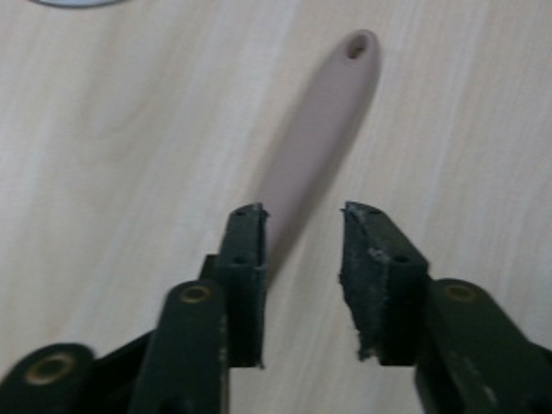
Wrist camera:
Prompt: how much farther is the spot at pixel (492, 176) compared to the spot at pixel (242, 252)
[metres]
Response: Roughly 0.080 m.

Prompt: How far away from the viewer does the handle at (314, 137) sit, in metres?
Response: It's about 0.170 m away.

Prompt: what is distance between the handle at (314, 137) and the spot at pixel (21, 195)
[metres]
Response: Somewhere around 0.142 m.

